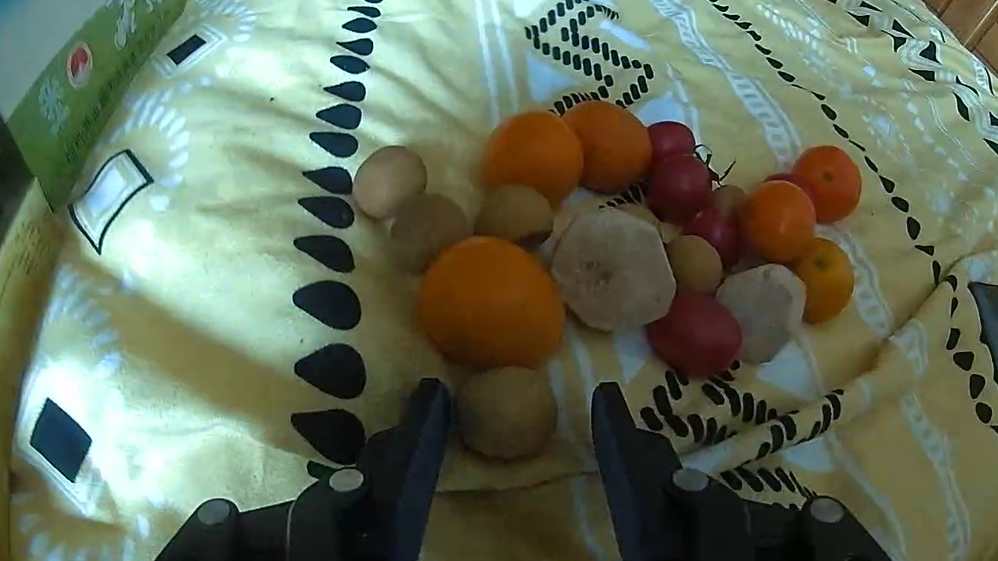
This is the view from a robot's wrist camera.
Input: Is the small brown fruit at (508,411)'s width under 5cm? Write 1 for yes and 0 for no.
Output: 1
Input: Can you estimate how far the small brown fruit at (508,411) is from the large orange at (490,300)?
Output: 2.7cm
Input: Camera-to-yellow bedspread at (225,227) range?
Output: 11.3cm
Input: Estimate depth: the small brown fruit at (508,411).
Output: 10.7cm
